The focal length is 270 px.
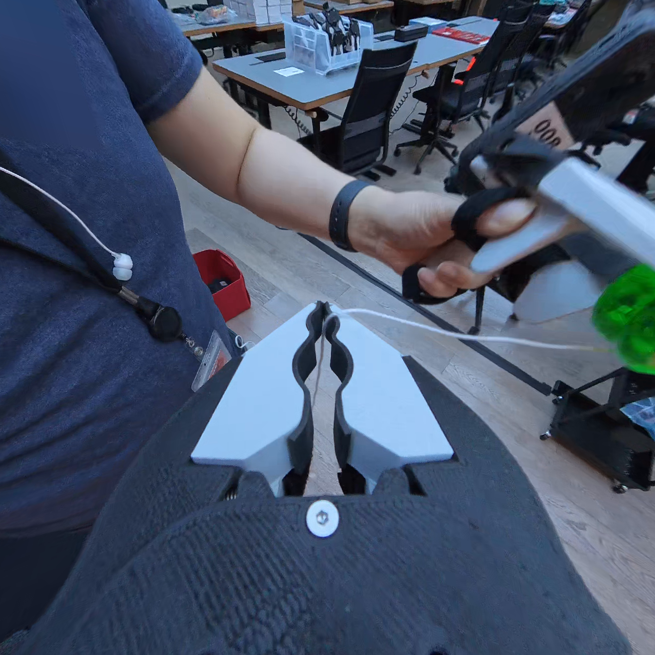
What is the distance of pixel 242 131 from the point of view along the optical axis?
0.305 meters

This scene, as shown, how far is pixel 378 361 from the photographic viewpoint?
0.093 meters

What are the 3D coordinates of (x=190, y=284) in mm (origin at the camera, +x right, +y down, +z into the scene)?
(-147, -46, 294)

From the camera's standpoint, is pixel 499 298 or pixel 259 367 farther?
pixel 499 298

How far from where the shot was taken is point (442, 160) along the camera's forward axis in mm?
2862

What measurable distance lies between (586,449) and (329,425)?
112.9 cm

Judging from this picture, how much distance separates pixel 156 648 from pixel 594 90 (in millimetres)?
297

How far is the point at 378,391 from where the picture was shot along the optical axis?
82mm

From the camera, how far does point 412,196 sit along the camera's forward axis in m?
0.208

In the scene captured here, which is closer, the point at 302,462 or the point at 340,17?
the point at 302,462

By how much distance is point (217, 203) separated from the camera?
2.218 m

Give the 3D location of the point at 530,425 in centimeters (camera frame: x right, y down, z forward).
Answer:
(100.2, 48.6, 135.8)

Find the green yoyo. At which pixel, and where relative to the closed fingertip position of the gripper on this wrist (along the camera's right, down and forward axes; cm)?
[625,319], offset (11.8, 1.0, -4.6)

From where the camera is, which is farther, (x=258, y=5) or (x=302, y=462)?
(x=258, y=5)

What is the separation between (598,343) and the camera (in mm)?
1667

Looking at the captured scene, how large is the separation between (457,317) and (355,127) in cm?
133.2

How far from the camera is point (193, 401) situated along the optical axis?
0.260ft

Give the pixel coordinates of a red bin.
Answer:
[227, 280]

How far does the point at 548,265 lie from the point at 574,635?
0.637 feet

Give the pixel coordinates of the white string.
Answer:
(442, 331)
